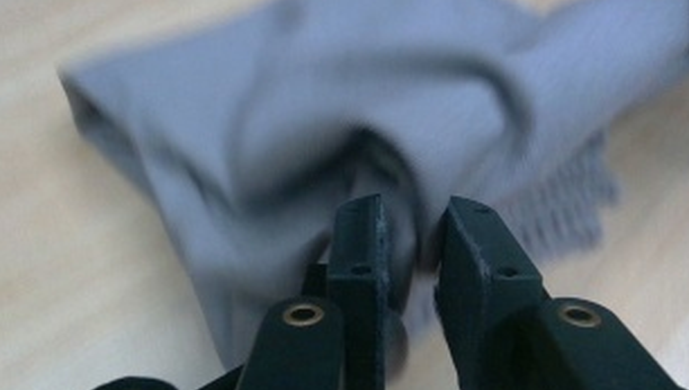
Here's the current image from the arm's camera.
From the lens, the surface at (552, 129) is about 0.15 metres away.
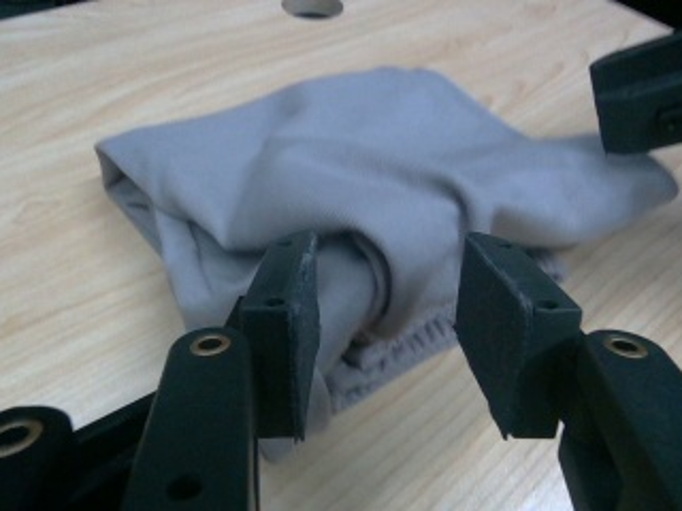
From the lens, the cloth at (376, 160) is about 0.18 metres away.
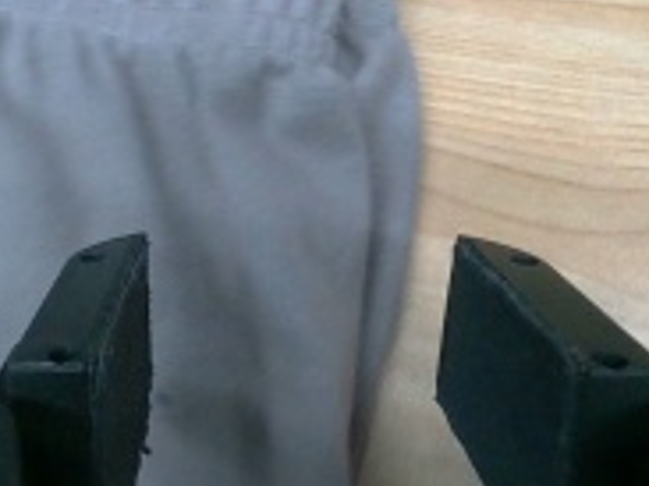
From the lens, the surface at (402, 271) is about 0.14 metres away.
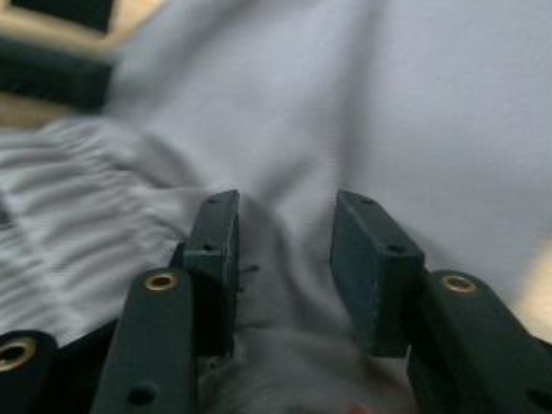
From the lens, the surface at (363, 118) is about 0.14 metres away.
